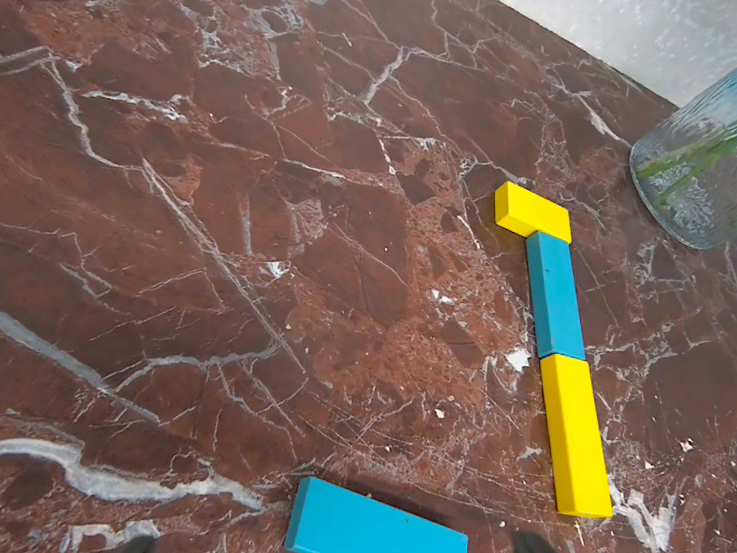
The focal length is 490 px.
camera-to-pixel (209, 56) distance ... 31 cm
spatial distance pixel (327, 295) to pixel (539, 408) ... 16 cm
pixel (43, 51) range from camera ... 26 cm
further back: pixel (539, 408) or pixel (192, 142) ... pixel (539, 408)
pixel (192, 142) to pixel (209, 56) dist ... 7 cm
larger camera distance pixel (585, 524) or pixel (693, 138) ... pixel (693, 138)
pixel (327, 295) distance from viewpoint ... 28 cm
